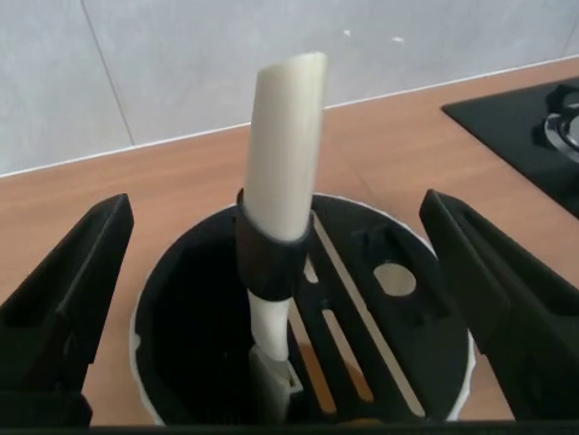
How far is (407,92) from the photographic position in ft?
2.327

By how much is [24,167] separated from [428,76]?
0.703m

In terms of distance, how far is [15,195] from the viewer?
50.4 cm

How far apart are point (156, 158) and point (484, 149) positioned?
1.563 ft

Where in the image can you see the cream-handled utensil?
(284,157)

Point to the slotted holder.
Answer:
[414, 320]

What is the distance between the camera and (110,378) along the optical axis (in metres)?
0.318

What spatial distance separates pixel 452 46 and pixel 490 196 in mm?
304

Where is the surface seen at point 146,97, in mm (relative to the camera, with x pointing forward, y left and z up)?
(582, 221, 186)

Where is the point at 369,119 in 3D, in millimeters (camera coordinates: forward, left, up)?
(645, -128, 159)

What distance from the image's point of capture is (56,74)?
0.521 meters

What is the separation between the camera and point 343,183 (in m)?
0.526

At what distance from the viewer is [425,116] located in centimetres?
64.9

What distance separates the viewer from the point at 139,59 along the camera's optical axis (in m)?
0.542

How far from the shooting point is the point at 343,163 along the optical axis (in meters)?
0.557

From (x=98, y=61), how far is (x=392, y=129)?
449 millimetres
